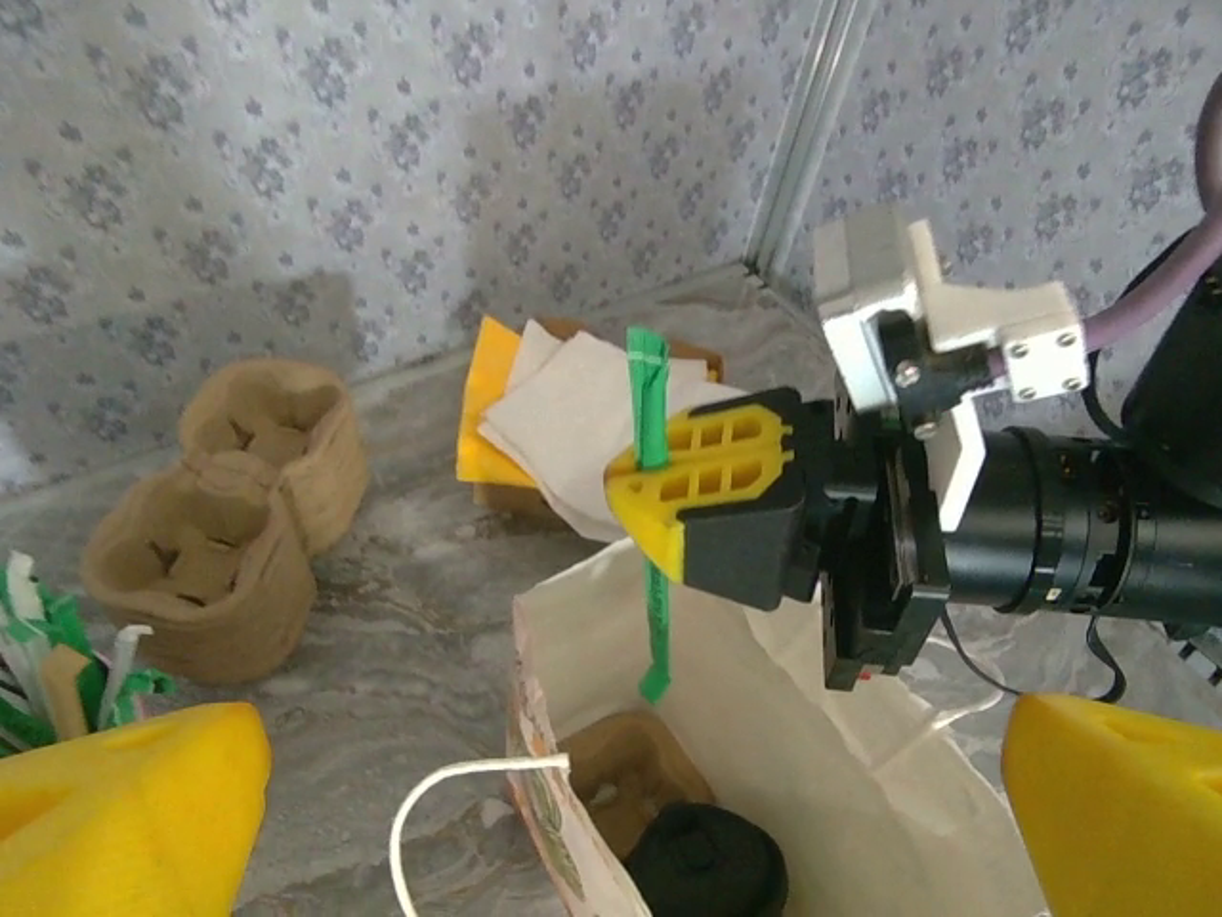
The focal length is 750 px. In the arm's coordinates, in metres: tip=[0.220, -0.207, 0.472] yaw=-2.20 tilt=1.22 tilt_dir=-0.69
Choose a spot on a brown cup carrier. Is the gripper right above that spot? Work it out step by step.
Brown cup carrier: at (606, 761)
Where the gripper would land: below the image
Gap right in the image: about 0.048 m
Gap up in the image: about 0.167 m
Image right, in the arm's axes = (cos(yaw), sin(yaw)) = (cos(-2.20), sin(-2.20)) = (-0.589, -0.808)
Image up, in the arm's axes = (-sin(yaw), cos(yaw)) = (0.808, -0.589)
Move = gap right * image right + gap up * image up = 0.048 * (-0.589, -0.808) + 0.167 * (0.808, -0.589) = (0.107, -0.137) m
New position = tip + move = (0.220, -0.207) + (0.107, -0.137) = (0.327, -0.344) m
Distance to move = sqrt(0.107^2 + (-0.137)^2) = 0.174 m
Lined up (within 0.02 m)? 0.174 >= 0.02, so no
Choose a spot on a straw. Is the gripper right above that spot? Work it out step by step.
Straw: at (652, 411)
Where the gripper would land: below the image
Gap right in the image: about 0.016 m
Gap up in the image: about 0.128 m
Image right, in the arm's axes = (cos(yaw), sin(yaw)) = (cos(-2.20), sin(-2.20)) = (-0.589, -0.808)
Image up, in the arm's axes = (-sin(yaw), cos(yaw)) = (0.808, -0.589)
Move = gap right * image right + gap up * image up = 0.016 * (-0.589, -0.808) + 0.128 * (0.808, -0.589) = (0.094, -0.088) m
New position = tip + move = (0.220, -0.207) + (0.094, -0.088) = (0.314, -0.295) m
Distance to move = sqrt(0.094^2 + (-0.088)^2) = 0.129 m
Lined up (within 0.02 m)? 0.129 >= 0.02, so no
